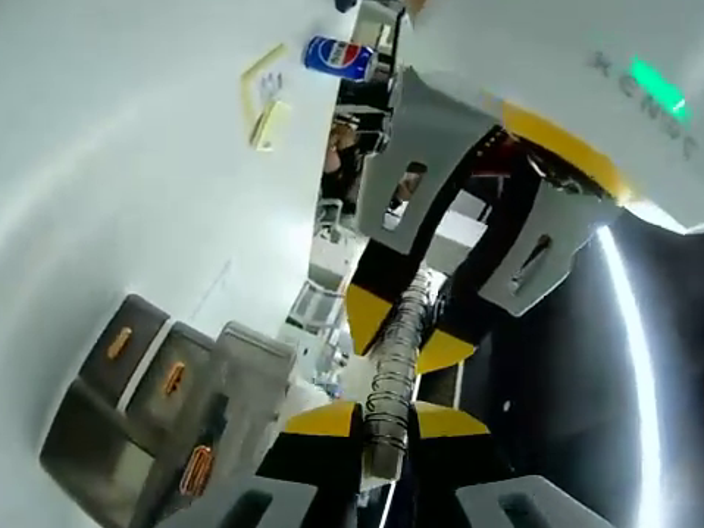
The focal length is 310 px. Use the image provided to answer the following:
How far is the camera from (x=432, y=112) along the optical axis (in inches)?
3.18

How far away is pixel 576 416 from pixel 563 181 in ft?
9.72

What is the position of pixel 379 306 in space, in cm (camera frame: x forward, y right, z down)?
(12.2, 1.1, 1.7)

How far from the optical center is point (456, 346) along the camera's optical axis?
0.12 metres

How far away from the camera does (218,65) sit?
0.445ft

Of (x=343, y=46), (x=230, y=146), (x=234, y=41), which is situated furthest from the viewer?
(x=343, y=46)

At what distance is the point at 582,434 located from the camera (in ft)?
5.79

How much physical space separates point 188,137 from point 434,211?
0.438 feet

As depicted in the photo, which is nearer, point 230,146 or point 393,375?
point 393,375

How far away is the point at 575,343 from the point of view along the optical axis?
2348 millimetres

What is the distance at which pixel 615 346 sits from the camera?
180.8 cm

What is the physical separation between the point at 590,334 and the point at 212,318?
10.088 feet

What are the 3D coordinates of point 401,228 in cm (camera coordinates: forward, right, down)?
(10.5, 1.7, -1.2)

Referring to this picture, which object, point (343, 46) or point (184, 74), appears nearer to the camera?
point (184, 74)

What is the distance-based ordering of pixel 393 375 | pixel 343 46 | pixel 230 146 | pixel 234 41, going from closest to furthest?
pixel 393 375, pixel 234 41, pixel 230 146, pixel 343 46

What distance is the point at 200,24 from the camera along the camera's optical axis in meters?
0.11

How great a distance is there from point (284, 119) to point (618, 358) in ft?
9.09

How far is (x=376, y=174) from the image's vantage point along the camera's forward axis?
0.10m

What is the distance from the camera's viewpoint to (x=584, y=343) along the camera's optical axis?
221.9 centimetres

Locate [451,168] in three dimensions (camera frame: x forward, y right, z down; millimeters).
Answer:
(87, 30, -29)

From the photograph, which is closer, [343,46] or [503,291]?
[503,291]

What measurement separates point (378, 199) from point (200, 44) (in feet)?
0.42

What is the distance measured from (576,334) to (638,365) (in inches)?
36.36
